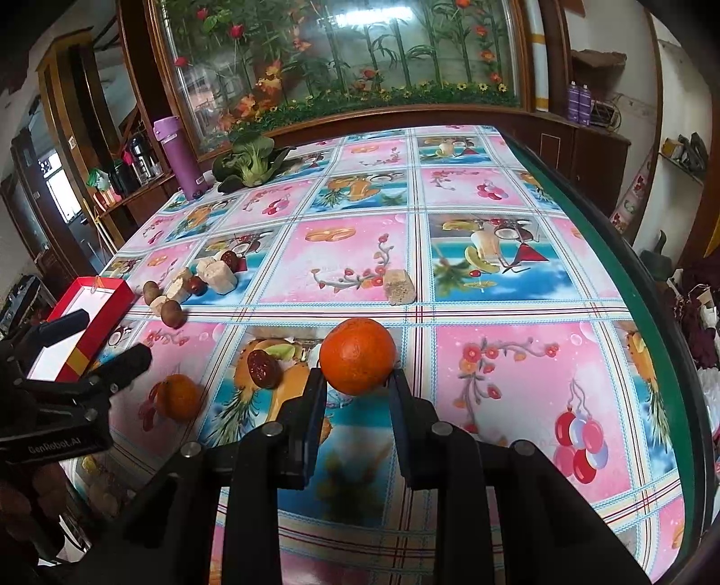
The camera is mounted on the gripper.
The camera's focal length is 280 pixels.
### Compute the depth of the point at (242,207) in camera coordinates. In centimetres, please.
40.0 centimeters

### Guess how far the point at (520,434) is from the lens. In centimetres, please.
11.7 centimeters

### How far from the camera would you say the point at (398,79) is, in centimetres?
97.1 centimeters

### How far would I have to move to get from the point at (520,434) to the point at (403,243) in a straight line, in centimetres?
18.7 centimeters

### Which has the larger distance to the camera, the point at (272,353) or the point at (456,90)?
the point at (456,90)

